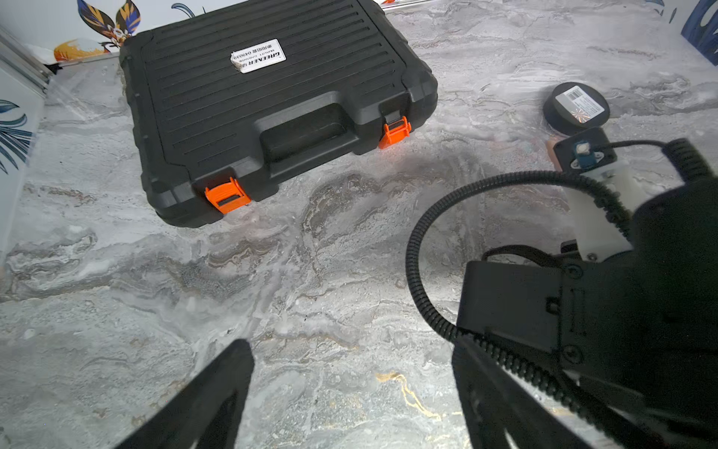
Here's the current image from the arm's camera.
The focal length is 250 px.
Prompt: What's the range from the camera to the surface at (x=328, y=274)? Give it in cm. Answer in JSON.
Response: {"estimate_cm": 30.4}

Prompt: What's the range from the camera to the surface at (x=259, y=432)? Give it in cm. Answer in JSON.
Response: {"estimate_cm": 24.9}

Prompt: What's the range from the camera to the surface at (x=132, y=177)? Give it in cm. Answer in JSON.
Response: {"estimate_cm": 35.2}

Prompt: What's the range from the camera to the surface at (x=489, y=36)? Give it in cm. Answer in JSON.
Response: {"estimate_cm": 45.9}

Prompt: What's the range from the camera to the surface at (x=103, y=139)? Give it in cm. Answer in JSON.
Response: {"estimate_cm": 37.5}

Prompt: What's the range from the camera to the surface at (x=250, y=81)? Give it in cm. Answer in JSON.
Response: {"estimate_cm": 31.2}

